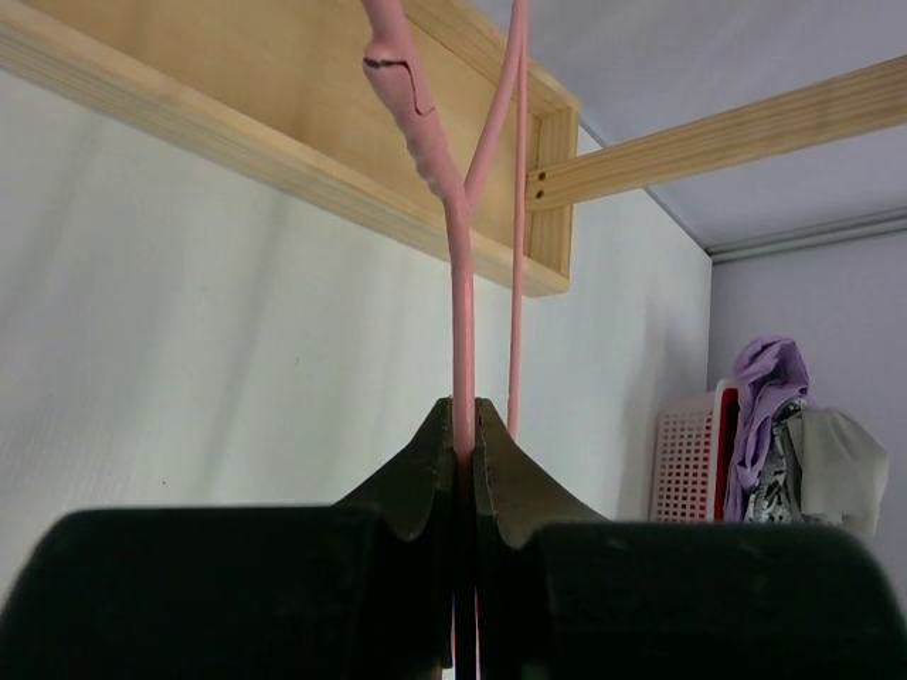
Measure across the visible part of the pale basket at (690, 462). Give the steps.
Physical size ≈ 11.1 cm
Edge pixels: (655, 447), (732, 454)
Size in the image = √((732 - 655)² + (454 - 447)²) = 77 px
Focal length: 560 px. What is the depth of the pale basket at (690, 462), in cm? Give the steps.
Distance = focal length · physical size / size in the image = 560 · 11.1 / 77 = 80.7 cm
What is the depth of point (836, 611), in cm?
2.9
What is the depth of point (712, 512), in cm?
68.5
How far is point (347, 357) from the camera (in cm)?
45.8
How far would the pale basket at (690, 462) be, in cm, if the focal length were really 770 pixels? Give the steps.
Distance = focal length · physical size / size in the image = 770 · 11.1 / 77 = 111.0 cm
